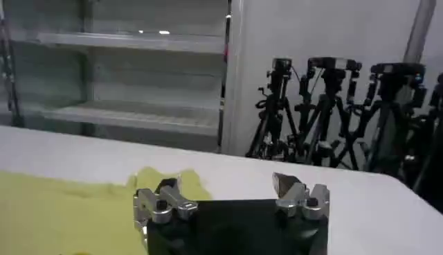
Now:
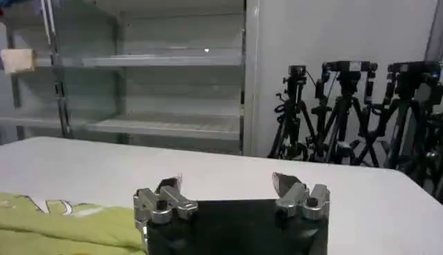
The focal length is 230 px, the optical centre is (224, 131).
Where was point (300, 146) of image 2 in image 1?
[281, 144]
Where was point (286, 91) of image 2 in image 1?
[269, 86]
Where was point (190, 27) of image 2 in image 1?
[168, 9]
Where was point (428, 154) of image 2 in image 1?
[407, 157]
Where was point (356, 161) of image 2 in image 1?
[335, 162]
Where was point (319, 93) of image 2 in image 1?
[303, 90]
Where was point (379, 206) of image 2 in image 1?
[383, 222]
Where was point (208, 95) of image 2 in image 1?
[185, 85]
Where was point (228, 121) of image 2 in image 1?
[207, 115]
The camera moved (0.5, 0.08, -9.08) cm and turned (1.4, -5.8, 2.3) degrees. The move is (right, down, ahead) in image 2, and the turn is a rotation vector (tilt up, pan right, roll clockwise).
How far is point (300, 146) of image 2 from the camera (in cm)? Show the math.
Same point in image 1: (281, 144)
Lens distortion: small
Without the rotation = (281, 144) rotated by (-1.4, 5.8, -2.3) degrees = (307, 147)
Disparity in x = 307 - 300 = 7 px, too small to triangulate
Depth: about 115.0 cm
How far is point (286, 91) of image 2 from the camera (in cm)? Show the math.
Same point in image 1: (269, 86)
Lens distortion: small
Without the rotation = (269, 86) rotated by (-1.4, 5.8, -2.3) degrees = (292, 88)
Disparity in x = 292 - 286 = 6 px, too small to triangulate
Depth: about 119.9 cm
